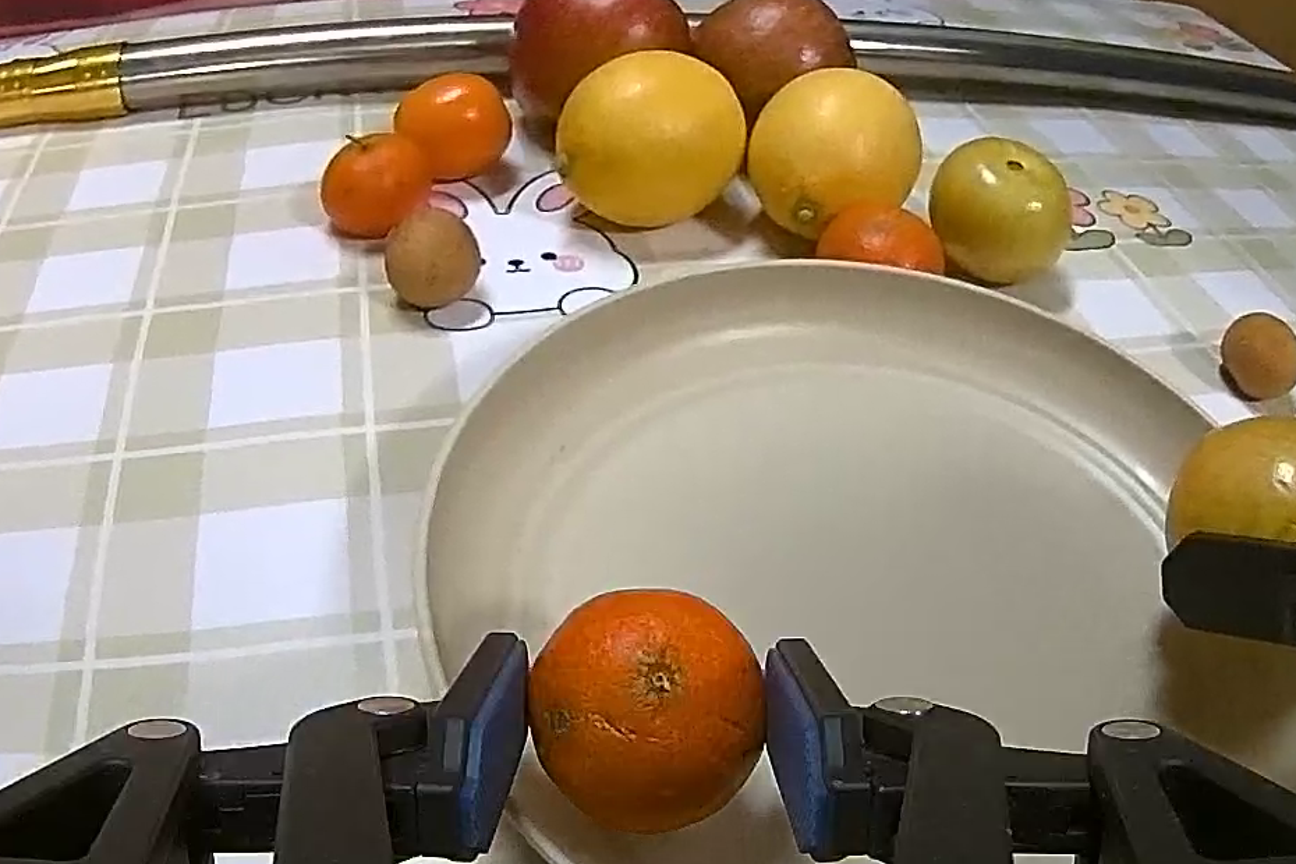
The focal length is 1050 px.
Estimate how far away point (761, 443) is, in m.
0.25
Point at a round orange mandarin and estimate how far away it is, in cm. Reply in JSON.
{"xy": [647, 714], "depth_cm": 13.8}
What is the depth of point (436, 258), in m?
0.28
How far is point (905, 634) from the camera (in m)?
0.21
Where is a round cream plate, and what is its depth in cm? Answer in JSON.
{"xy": [800, 449], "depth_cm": 25.2}
